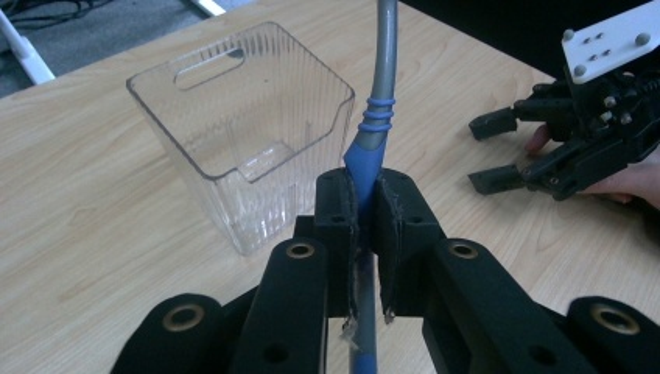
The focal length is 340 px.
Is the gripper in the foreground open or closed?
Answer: It is closed around a blue and grey object.
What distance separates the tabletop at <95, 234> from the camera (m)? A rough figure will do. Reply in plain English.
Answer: The distance from the camera to the tabletop at <95, 234> is 0.26 m.
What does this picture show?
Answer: A black gripper is holding a blue and grey rod-like object above a wooden table, with a clear plastic container behind it and another black gripper to the right.
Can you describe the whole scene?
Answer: The view looks down over a light wood-grain table where an empty, clear ribbed container stands. In the foreground, black gripper fingers hold a long grey and blue object upright. On the right is another black gripper with a white plate on it and part of a person's hand beside it, and some cables lie on the floor at the upper left.
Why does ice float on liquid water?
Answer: Ice floats because it is less dense than liquid water.
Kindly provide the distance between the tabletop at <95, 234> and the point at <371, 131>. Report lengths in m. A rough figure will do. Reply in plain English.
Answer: As the crow flies, the tabletop at <95, 234> to the point at <371, 131> is 0.26 m.
